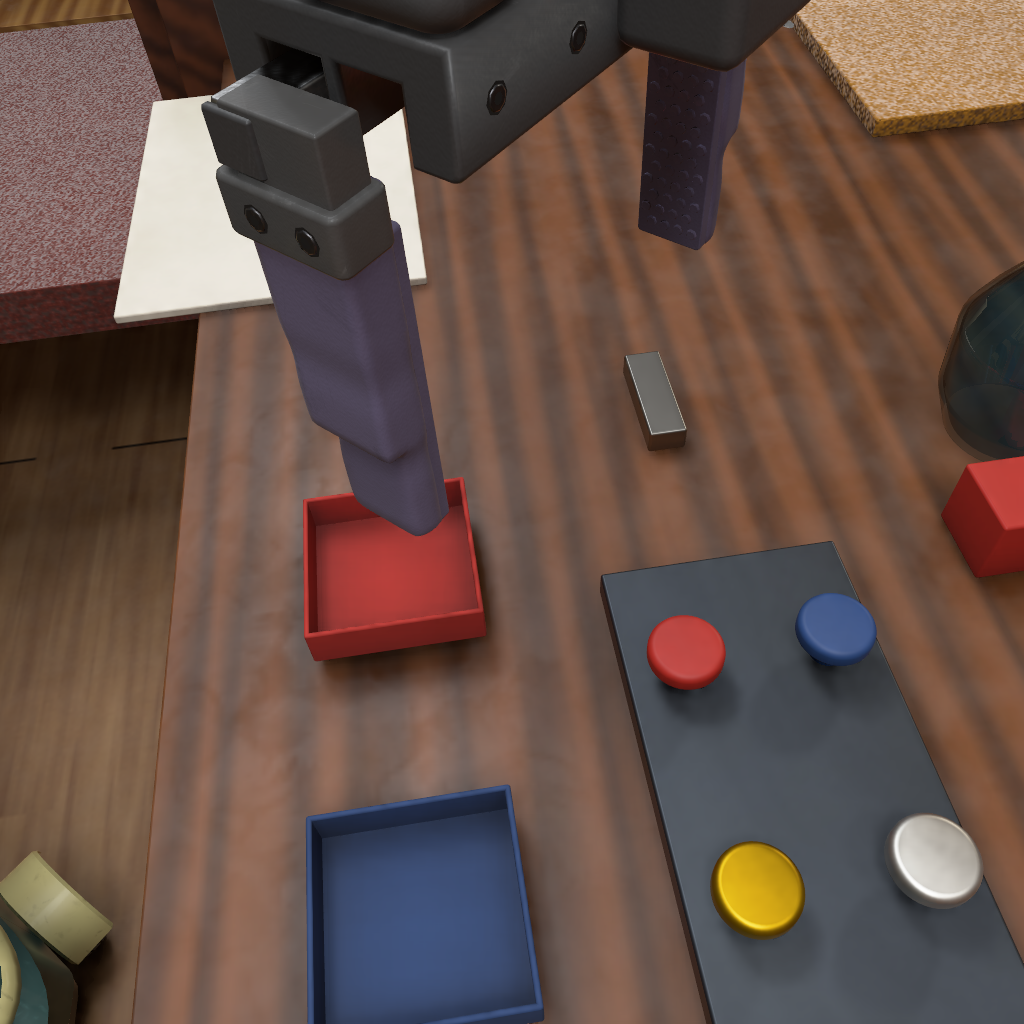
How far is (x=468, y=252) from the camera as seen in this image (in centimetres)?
77.8

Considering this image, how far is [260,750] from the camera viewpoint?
510 millimetres

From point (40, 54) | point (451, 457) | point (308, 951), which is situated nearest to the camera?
point (308, 951)

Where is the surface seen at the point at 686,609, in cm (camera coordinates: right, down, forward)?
(9.8, 5.5, 52.1)

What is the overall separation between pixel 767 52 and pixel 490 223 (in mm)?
400

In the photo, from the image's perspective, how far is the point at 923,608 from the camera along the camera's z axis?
0.547 m

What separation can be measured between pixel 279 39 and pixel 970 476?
0.513m

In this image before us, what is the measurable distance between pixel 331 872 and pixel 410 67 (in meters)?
0.413

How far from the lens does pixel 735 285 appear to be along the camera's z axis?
0.736 m

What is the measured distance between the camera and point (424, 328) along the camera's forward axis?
2.364 feet

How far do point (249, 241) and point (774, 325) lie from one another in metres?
0.439

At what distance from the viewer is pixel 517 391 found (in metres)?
0.674

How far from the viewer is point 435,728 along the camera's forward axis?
51.4 centimetres

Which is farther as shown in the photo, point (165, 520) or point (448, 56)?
point (165, 520)

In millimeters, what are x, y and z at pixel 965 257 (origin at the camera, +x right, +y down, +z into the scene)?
(364, -205, 745)

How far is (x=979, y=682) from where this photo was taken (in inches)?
20.33

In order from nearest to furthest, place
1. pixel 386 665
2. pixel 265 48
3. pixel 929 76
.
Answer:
pixel 265 48
pixel 386 665
pixel 929 76

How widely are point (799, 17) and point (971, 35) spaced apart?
0.558 feet

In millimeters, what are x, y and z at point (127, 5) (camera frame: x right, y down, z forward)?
(-774, -1019, 1867)

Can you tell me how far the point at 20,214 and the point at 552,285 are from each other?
3.086 ft

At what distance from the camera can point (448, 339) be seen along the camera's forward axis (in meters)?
0.712

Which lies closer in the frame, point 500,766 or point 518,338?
point 500,766

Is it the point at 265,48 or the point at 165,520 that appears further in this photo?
the point at 165,520
